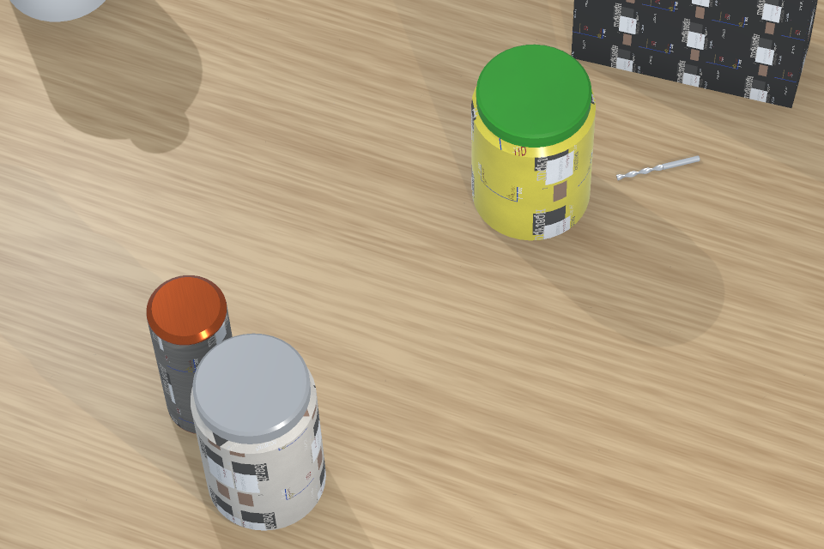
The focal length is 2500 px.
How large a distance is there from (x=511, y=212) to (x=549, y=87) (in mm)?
106

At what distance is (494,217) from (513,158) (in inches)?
3.45

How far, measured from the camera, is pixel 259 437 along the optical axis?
5.188 ft

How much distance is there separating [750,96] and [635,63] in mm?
90

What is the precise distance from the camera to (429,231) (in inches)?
71.59

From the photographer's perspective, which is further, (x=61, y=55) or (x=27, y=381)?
(x=61, y=55)

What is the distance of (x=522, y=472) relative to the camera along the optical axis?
1715mm

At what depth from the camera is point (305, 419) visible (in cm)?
160.2

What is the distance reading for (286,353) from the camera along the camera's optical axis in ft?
5.27

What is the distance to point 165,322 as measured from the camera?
162.8cm

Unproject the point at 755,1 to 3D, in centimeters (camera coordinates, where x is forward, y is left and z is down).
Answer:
(177.2, -24.4, -19.4)

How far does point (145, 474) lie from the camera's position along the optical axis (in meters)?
1.72

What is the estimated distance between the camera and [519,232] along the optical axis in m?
1.80

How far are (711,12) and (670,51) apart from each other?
0.06 meters

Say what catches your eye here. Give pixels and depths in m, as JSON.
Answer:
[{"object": "jar", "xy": [258, 431], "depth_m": 1.579}]

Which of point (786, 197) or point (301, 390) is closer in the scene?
point (301, 390)

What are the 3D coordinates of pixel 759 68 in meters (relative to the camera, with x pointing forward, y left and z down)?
(1.836, -0.255, -0.152)

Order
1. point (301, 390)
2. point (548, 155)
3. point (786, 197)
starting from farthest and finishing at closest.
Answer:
point (786, 197)
point (548, 155)
point (301, 390)
